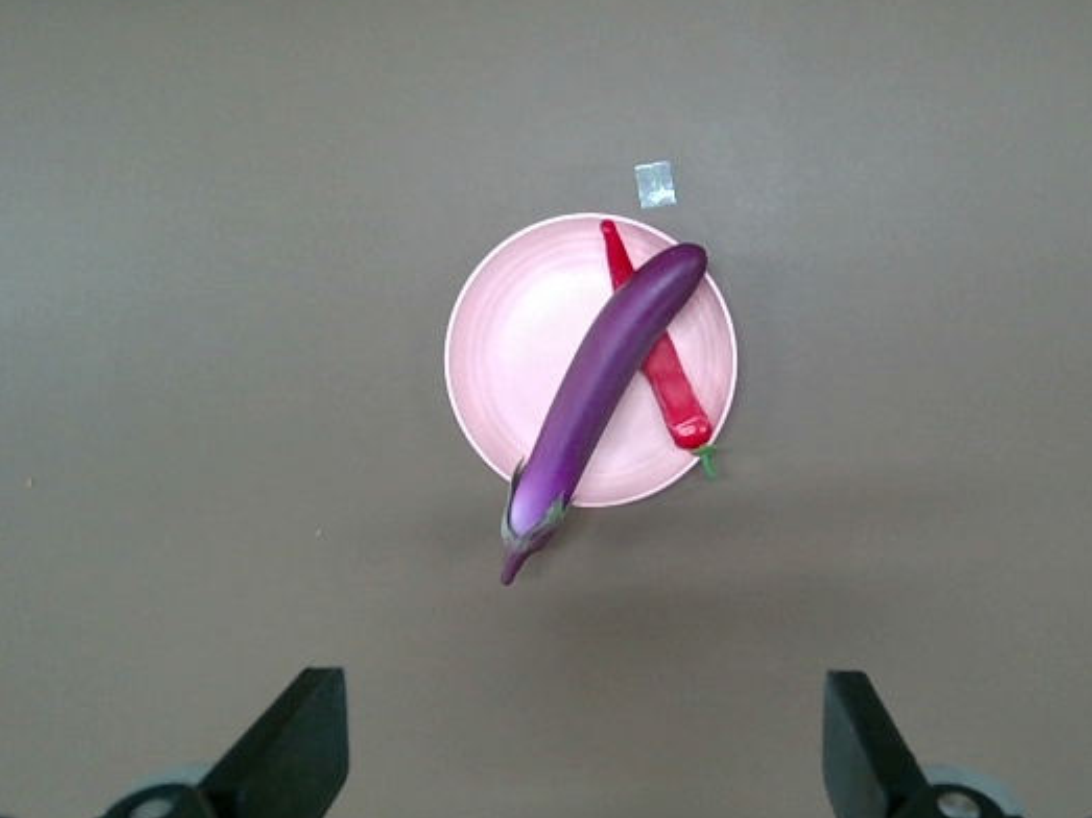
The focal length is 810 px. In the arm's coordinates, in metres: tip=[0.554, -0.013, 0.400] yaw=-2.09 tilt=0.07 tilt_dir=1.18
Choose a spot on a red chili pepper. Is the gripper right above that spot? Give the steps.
Red chili pepper: at (681, 410)
Where the gripper would land: (663, 422)
Gap right in the image ~ 0.013 m
Gap up in the image ~ 0.008 m
Image right, in the arm's axes = (cos(yaw), sin(yaw)) = (cos(-2.09), sin(-2.09)) = (-0.496, -0.868)
Image up, in the arm's axes = (-sin(yaw), cos(yaw)) = (0.868, -0.496)
Move = gap right * image right + gap up * image up = 0.013 * (-0.496, -0.868) + 0.008 * (0.868, -0.496) = (0.000, -0.015) m
Target = tip + move = (0.554, -0.013) + (0.000, -0.015) = (0.554, -0.028) m
Length of the move = sqrt(0.000**2 + (-0.015)**2) = 0.015 m
Lined up (within 0.02 m)? 0.015 < 0.02, so yes
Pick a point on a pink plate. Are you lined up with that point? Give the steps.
Pink plate: at (523, 311)
Where the gripper would land: (663, 422)
Gap right in the image ~ -0.097 m
Gap up in the image ~ 0.073 m
Image right, in the arm's axes = (cos(yaw), sin(yaw)) = (cos(-2.09), sin(-2.09)) = (-0.496, -0.868)
Image up, in the arm's axes = (-sin(yaw), cos(yaw)) = (0.868, -0.496)
Move = gap right * image right + gap up * image up = -0.097 * (-0.496, -0.868) + 0.073 * (0.868, -0.496) = (0.111, 0.048) m
Target = tip + move = (0.554, -0.013) + (0.111, 0.048) = (0.665, 0.035) m
Length of the move = sqrt(0.111**2 + 0.048**2) = 0.121 m
Lined up (within 0.02 m)? 0.121 >= 0.02, so no
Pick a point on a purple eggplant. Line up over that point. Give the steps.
Purple eggplant: at (644, 305)
Where the gripper would land: (663, 422)
Gap right in the image ~ -0.010 m
Gap up in the image ~ 0.076 m
Image right, in the arm's axes = (cos(yaw), sin(yaw)) = (cos(-2.09), sin(-2.09)) = (-0.496, -0.868)
Image up, in the arm's axes = (-sin(yaw), cos(yaw)) = (0.868, -0.496)
Move = gap right * image right + gap up * image up = -0.010 * (-0.496, -0.868) + 0.076 * (0.868, -0.496) = (0.071, -0.029) m
Target = tip + move = (0.554, -0.013) + (0.071, -0.029) = (0.625, -0.042) m
Length of the move = sqrt(0.071**2 + (-0.029)**2) = 0.077 m
Lined up to begin with (within 0.02 m)? 0.077 >= 0.02, so no
